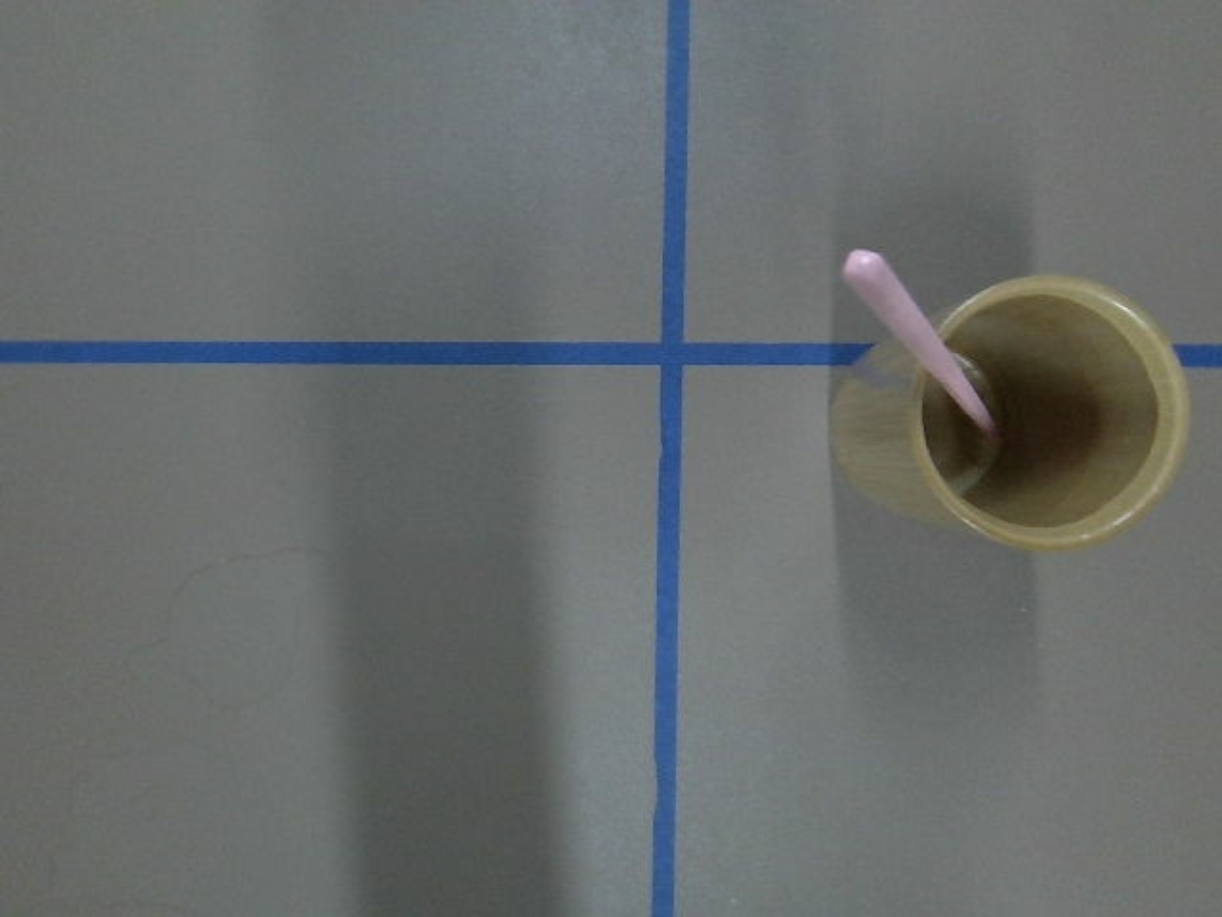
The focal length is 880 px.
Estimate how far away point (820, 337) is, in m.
0.39
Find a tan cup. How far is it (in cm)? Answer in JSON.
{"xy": [1079, 377], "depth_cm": 30.3}
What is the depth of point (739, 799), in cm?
39.0
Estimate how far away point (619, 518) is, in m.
0.39
